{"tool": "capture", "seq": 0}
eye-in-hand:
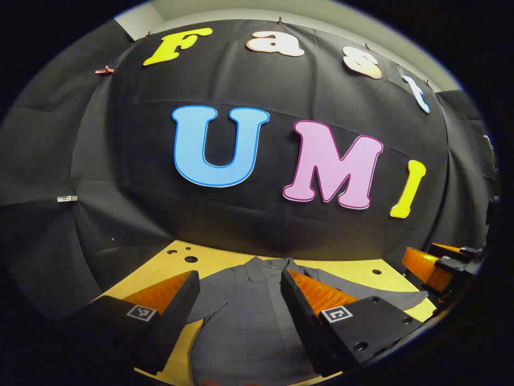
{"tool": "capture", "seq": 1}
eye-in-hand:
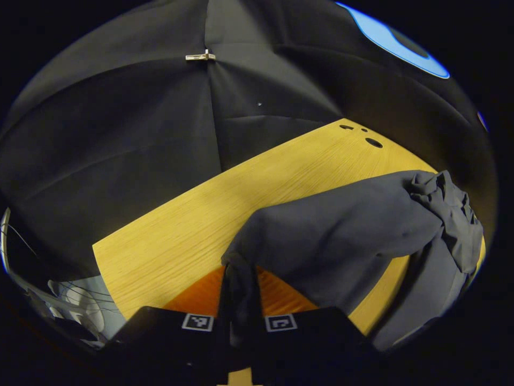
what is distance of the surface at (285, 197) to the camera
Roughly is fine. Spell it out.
nine inches
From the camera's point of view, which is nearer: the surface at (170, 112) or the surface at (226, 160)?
the surface at (170, 112)
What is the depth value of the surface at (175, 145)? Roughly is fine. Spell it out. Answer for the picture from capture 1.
eighteen inches
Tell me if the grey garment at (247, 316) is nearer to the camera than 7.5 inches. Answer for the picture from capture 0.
no
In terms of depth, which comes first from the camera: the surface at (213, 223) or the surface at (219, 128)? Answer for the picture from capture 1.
the surface at (213, 223)
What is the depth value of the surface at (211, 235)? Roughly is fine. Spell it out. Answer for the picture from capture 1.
seven inches
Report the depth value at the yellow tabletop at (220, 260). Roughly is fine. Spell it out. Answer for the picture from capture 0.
twenty-five inches
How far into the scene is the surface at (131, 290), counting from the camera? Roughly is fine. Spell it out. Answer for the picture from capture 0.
thirteen inches
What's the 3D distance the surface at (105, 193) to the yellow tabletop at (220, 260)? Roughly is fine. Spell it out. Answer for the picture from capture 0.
twenty-four inches
